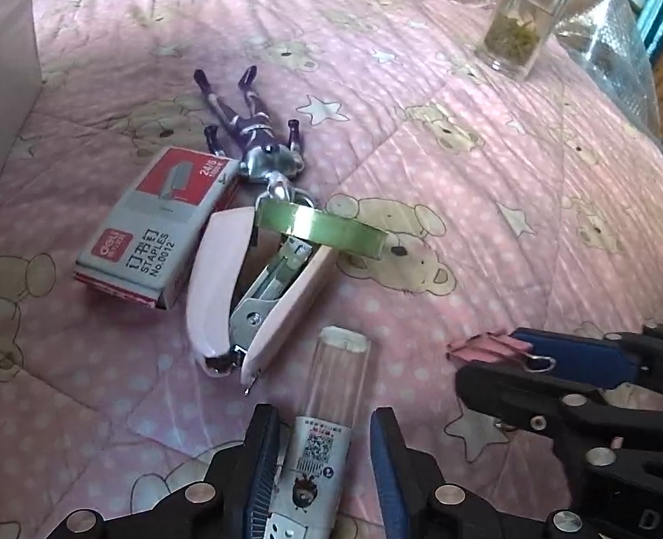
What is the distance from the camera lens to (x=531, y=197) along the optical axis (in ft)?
0.770

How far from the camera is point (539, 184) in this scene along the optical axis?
0.248 metres

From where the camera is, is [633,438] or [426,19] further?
[426,19]

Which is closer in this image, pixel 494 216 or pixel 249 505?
pixel 249 505

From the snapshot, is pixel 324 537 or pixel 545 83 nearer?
pixel 324 537

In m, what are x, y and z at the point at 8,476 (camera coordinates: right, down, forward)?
(-0.102, 0.061, 0.082)

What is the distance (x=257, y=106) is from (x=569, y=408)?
20.1cm

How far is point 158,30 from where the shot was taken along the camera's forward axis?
25.7 centimetres

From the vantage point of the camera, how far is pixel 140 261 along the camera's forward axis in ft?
0.402

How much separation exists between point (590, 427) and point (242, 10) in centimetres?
38.7

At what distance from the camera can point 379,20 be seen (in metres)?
0.367

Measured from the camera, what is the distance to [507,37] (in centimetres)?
35.9

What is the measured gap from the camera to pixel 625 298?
0.683 ft

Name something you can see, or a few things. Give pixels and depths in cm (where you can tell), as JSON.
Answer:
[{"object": "clear-capped tube", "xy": [323, 424]}, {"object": "glass jar", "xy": [526, 17]}, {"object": "pink bear-print bedspread", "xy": [552, 211], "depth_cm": 23.3}, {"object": "pink stapler", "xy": [236, 301], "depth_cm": 12.1}]

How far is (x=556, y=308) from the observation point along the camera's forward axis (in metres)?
0.182

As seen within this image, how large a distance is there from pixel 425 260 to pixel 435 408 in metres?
0.067

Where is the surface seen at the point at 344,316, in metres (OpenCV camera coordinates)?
(0.005, 0.017, 0.148)

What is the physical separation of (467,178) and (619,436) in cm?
17.4
